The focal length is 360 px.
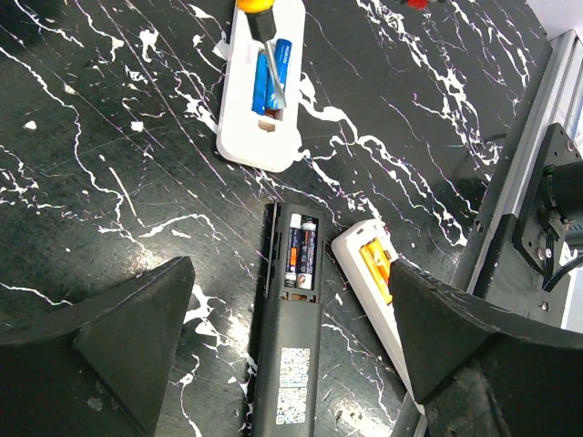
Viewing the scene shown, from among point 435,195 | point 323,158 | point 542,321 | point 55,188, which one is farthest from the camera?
point 542,321

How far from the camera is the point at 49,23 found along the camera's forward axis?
0.18m

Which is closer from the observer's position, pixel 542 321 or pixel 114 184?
pixel 114 184

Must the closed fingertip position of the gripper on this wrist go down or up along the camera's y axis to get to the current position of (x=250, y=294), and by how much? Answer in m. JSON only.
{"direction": "down", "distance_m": 0.024}

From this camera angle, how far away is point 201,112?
0.22 metres

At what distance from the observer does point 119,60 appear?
0.20 metres

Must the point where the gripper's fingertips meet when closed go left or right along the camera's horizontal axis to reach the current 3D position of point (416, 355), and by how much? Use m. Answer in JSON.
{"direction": "right", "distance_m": 0.042}

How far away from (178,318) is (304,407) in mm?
110

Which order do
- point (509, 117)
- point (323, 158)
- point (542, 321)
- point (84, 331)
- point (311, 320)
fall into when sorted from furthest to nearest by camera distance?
point (509, 117) → point (542, 321) → point (323, 158) → point (311, 320) → point (84, 331)

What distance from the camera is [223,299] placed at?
205 millimetres

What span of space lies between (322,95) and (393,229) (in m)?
0.12

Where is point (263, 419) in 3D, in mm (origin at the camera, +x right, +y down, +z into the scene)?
(-16, 107, 192)

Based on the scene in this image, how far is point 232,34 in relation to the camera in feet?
0.75

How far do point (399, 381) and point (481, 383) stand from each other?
0.668 ft

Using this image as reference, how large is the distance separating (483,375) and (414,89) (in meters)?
0.30

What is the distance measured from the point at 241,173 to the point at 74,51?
11.0cm

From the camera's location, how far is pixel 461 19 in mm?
383

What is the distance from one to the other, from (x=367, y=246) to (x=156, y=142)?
147mm

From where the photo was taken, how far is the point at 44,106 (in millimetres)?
175

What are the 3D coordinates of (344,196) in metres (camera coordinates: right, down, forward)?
(0.038, -0.019, 0.262)

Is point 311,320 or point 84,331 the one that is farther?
point 311,320

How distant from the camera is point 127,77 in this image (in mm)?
198

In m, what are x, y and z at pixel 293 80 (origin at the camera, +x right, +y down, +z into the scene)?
(0.001, -0.094, 0.236)

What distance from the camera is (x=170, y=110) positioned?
0.681 ft

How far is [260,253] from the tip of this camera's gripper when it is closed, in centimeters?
7.4

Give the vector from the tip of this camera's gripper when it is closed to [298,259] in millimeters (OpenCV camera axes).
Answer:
(5, 4, 73)

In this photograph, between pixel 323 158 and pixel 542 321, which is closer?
pixel 323 158
